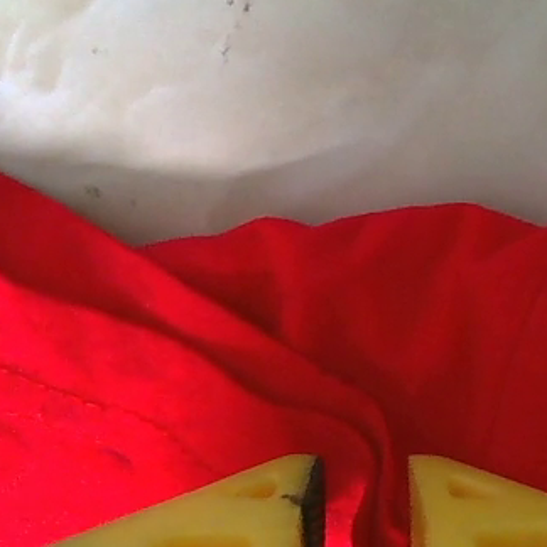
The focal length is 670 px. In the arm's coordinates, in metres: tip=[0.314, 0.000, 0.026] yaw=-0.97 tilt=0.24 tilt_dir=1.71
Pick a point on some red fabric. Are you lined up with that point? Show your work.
Red fabric: pixel (34, 377)
Where the gripper would land: (364, 487)
Error right in the image ≈ -0.049 m
Error up in the image ≈ 0.013 m
Image right, in the arm's axes = (cos(yaw), sin(yaw)) = (cos(-0.97), sin(-0.97)) = (0.565, -0.825)
Image up, in the arm's axes = (-sin(yaw), cos(yaw)) = (0.825, 0.565)
Move = error right * image right + error up * image up = -0.049 * (0.565, -0.825) + 0.013 * (0.825, 0.565) = (-0.017, 0.048) m
Goal = tip + move = (0.314, 0.000) + (-0.017, 0.048) = (0.297, 0.048) m
Distance to move = sqrt((-0.017)^2 + 0.048^2) = 0.051 m
Lined up (within 0.02 m)? 0.051 >= 0.02, so no
